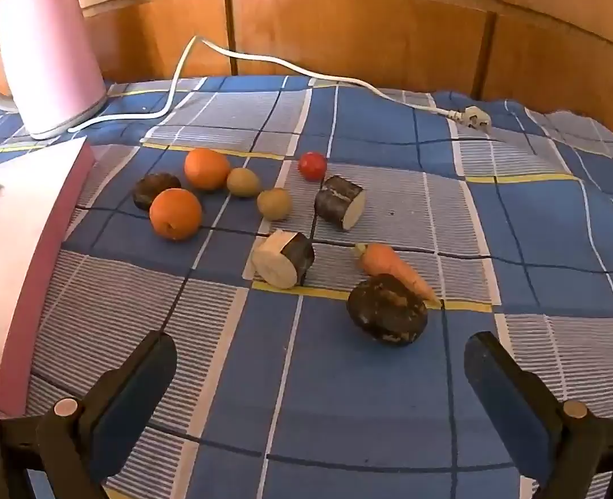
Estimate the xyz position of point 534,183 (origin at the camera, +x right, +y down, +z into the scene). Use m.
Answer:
(0.221, -0.061, 0.283)

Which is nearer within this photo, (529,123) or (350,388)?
(350,388)

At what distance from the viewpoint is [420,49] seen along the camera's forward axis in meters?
0.424

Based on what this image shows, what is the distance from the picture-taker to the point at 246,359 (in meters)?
0.186

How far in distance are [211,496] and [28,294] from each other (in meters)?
0.168

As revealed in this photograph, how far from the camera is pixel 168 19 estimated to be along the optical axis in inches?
17.09

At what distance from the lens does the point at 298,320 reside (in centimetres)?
20.5

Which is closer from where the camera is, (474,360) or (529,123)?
(474,360)

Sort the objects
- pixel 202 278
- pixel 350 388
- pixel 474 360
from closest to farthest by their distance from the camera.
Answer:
pixel 474 360, pixel 350 388, pixel 202 278

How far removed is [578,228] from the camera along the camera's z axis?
0.838 ft

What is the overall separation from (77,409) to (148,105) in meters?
0.456

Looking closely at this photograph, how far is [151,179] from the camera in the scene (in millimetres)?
268

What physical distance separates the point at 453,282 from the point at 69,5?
547 millimetres

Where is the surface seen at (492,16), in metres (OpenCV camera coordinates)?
(0.263, -0.326, 0.363)

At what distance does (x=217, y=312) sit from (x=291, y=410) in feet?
0.250

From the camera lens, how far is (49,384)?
0.159m

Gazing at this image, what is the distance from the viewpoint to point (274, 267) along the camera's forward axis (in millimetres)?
209

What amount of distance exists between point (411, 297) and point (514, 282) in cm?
9.7

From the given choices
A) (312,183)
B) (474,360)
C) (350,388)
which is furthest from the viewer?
(312,183)

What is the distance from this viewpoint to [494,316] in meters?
0.203

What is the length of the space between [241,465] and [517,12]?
587 mm

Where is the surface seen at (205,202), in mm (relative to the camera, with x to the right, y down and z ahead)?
(-85, -39, 283)

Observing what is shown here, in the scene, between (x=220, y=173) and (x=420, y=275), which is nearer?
(x=420, y=275)
